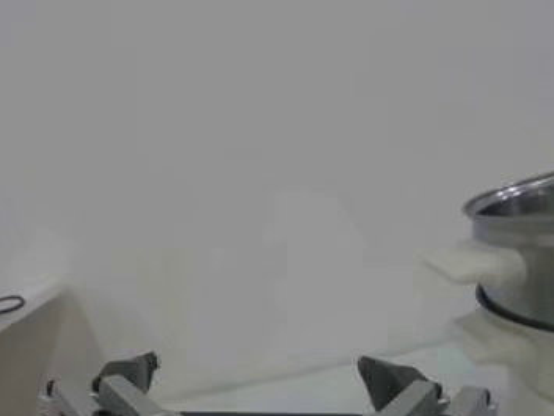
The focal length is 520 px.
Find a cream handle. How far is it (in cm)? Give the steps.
Pixel: (473, 262)
Endpoints: (425, 260), (524, 265)
Span in the image = √((524 − 425)² + (265 − 260)²) = 99 px
True span ≈ 7.1 cm
Distance from the camera = focal length × true span ÷ span in the image = 520 × 7.1 ÷ 99 = 37.3 cm
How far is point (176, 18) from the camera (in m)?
0.691
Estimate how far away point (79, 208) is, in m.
0.731
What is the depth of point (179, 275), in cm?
72.8
